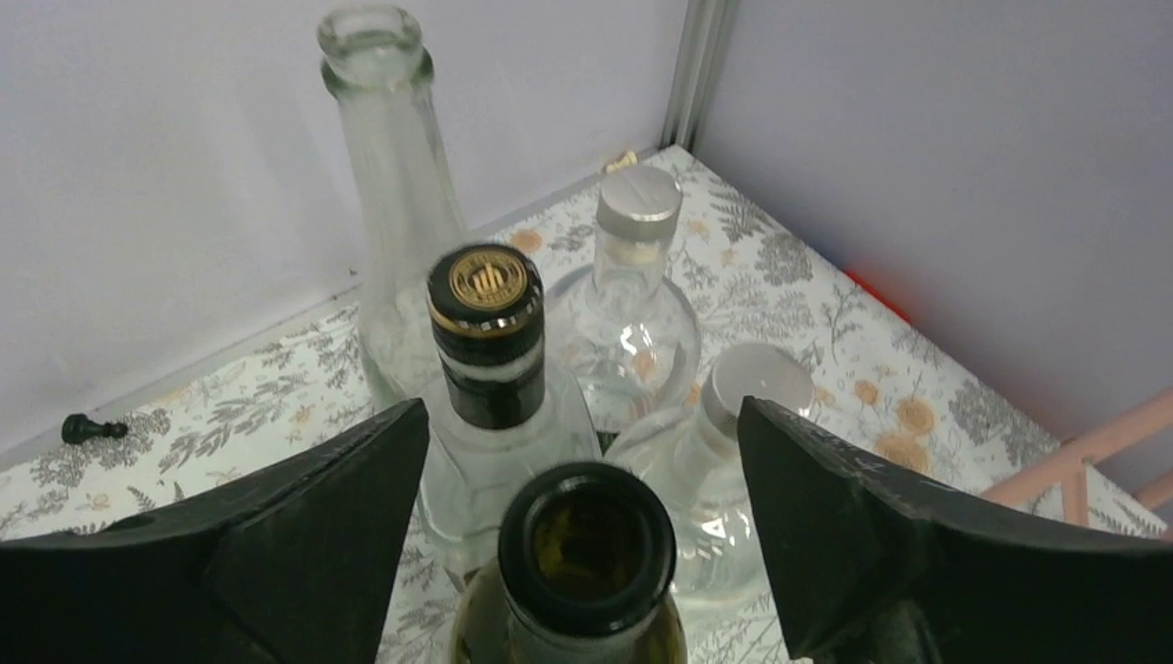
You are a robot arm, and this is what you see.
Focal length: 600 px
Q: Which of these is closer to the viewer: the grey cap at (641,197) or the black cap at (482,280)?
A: The black cap is nearer.
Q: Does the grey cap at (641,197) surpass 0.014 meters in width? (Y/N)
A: Y
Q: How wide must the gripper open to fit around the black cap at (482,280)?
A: Best guess: 0.026 meters.
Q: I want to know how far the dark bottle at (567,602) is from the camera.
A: Roughly 0.093 meters from the viewpoint.
